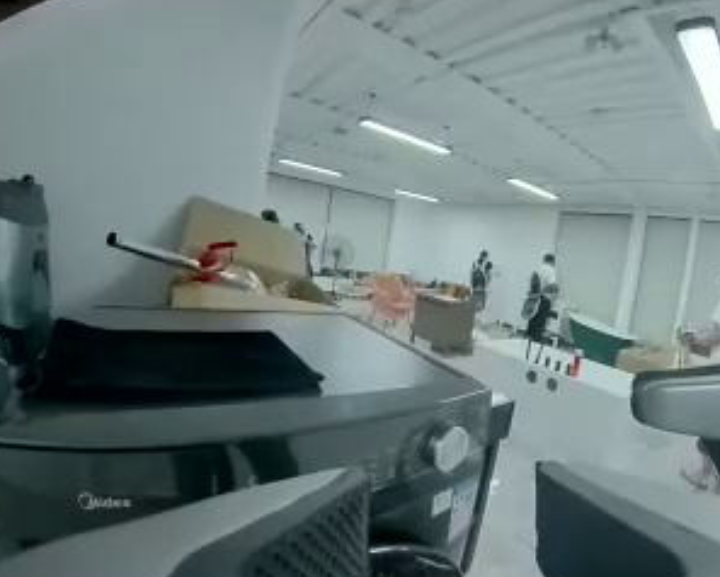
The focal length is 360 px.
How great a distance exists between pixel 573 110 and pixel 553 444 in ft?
9.906

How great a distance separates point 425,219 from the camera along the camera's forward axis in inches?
235.58

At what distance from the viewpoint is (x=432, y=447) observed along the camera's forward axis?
0.446 meters

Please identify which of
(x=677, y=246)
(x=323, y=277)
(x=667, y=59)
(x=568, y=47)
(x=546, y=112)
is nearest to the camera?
(x=667, y=59)

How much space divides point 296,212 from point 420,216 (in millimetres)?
2050

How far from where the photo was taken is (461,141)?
4320 mm

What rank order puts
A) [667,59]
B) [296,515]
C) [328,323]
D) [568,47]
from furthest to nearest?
[568,47] → [667,59] → [328,323] → [296,515]

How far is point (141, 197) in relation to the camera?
149.6 centimetres

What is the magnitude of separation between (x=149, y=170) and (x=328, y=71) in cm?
239.6

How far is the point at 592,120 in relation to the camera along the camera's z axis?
9.410 ft

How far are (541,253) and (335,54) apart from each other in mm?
3897

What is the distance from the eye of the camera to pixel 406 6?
2.037m

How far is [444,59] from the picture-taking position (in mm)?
2602

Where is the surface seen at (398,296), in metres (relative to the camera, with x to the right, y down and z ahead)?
(0.568, 0.128, 5.433)

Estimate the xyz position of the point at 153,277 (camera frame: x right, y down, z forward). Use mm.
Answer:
(-906, -46, 1584)

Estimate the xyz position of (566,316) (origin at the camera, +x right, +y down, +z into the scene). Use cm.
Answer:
(308.2, 43.8, 491.1)

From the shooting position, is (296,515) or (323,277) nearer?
(296,515)

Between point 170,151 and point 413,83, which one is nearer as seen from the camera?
point 170,151

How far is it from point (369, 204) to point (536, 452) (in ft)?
15.690

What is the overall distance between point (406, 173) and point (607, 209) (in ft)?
10.418

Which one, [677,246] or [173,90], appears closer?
[173,90]

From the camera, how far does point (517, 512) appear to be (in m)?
1.741

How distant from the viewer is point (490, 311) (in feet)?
17.466
